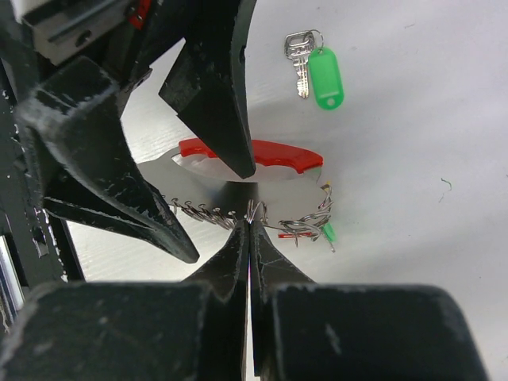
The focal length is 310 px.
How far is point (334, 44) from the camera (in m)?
0.240
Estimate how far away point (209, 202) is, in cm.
18.2
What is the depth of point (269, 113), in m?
0.246
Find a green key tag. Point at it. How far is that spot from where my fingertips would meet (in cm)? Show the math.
Where the fingertips would meet: at (250, 226), depth: about 14.9 cm
Green key tag: at (323, 67), depth: about 23.5 cm
Ahead = object depth - fingertip depth = 23.5 - 14.9 = 8.6 cm
Right of the fingertips: about 5.5 cm
Down from the fingertips: about -11.2 cm
Distance = sqrt(ahead^2 + right^2 + down^2) = sqrt(8.6^2 + 5.5^2 + (-11.2)^2) = 15.2 cm
